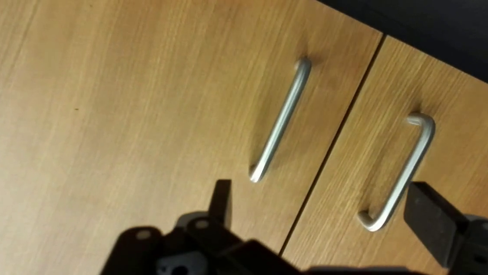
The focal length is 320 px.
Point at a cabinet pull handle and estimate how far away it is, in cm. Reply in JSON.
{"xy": [281, 120], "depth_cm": 23.2}
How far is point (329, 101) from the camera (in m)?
0.26
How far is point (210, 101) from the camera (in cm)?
25.8
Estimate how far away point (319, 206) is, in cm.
27.8
